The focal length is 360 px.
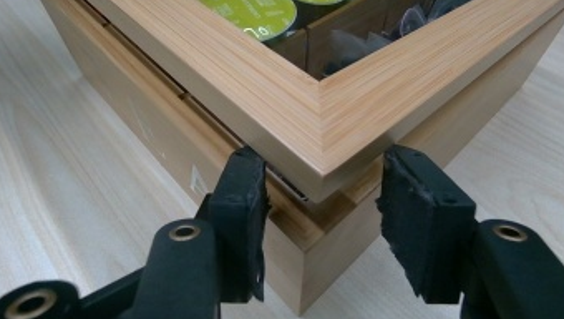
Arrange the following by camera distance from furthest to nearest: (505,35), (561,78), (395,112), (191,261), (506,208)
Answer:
(561,78)
(506,208)
(505,35)
(395,112)
(191,261)

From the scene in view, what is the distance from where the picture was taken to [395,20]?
0.716ft

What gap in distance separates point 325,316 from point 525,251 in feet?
0.395

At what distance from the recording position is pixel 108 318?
2.54 inches

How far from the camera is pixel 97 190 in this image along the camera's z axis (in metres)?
0.207

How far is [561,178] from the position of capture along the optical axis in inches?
8.24

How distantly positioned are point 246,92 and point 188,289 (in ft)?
0.173

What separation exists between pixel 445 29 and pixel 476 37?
0.039ft

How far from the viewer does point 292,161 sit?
86mm

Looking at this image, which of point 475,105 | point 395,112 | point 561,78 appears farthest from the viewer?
point 561,78

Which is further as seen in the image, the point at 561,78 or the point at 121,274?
the point at 561,78

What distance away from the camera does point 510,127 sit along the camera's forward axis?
0.234 metres

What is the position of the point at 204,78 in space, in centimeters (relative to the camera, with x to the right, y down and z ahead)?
(-2.1, -2.2, 9.7)

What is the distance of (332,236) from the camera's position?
100 mm

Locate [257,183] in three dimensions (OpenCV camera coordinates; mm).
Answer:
(-5, 5, 79)

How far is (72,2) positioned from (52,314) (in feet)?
0.614

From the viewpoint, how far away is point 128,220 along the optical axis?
0.196 meters

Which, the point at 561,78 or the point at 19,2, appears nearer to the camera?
the point at 561,78

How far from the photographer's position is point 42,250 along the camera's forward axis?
0.609 ft

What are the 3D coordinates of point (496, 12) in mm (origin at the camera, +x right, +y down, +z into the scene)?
(95, -65, 154)

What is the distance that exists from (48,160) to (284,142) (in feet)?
0.640

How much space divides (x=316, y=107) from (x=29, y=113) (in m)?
0.234
